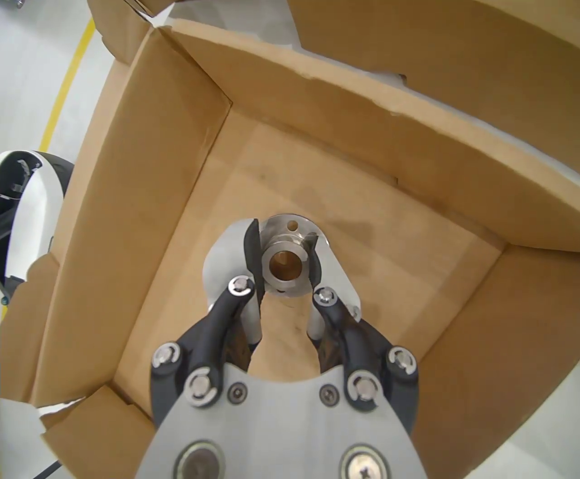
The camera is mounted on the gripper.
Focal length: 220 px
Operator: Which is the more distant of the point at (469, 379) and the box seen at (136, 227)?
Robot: box seen at (136, 227)
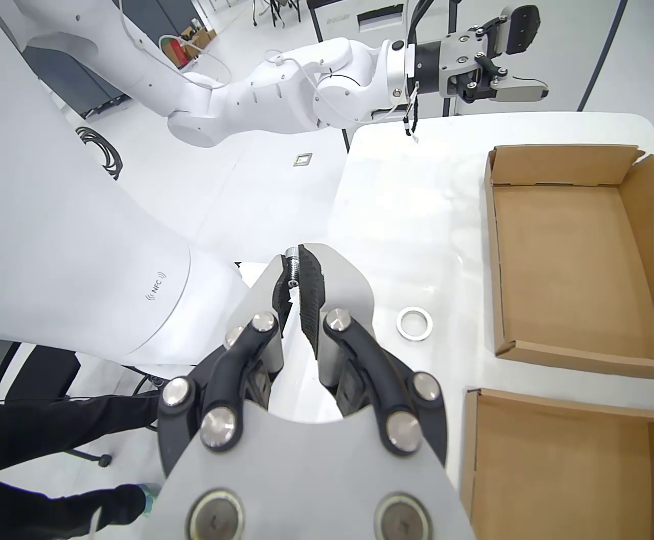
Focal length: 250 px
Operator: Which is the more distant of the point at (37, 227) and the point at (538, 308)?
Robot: point at (538, 308)
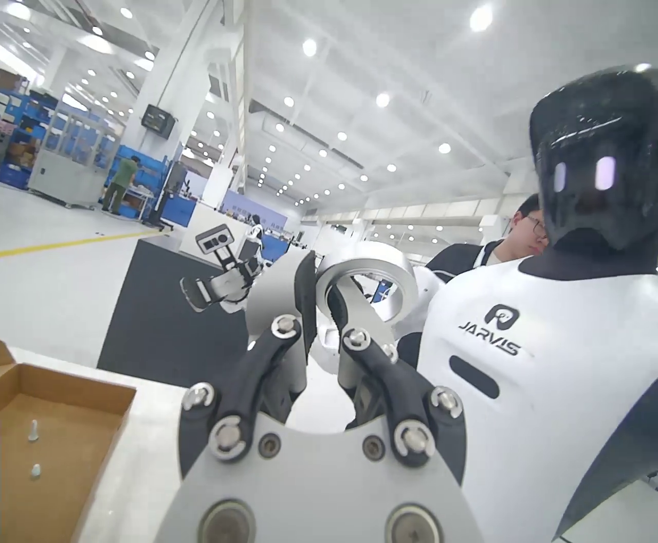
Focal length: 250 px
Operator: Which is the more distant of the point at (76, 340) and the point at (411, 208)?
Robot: point at (411, 208)
